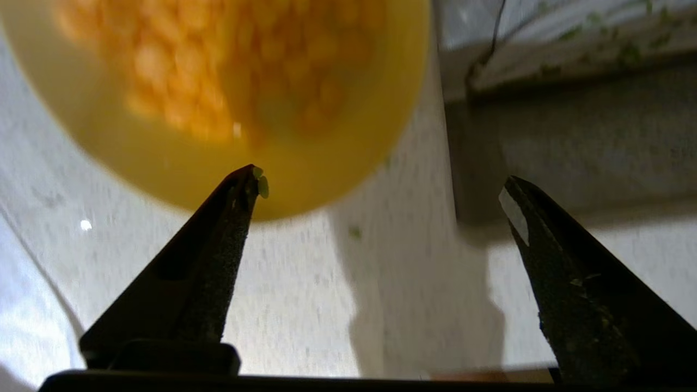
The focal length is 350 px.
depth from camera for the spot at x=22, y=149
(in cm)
20.1 centimetres or so.
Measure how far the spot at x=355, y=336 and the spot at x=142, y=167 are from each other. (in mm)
Somewhere around 159 millimetres.
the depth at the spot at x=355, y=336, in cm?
It's about 22.7 centimetres away.
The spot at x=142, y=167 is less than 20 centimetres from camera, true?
yes
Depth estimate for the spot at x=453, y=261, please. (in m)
0.197 metres, roughly.
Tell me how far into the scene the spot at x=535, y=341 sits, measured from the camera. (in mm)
Roughly 211 millimetres from the viewpoint.
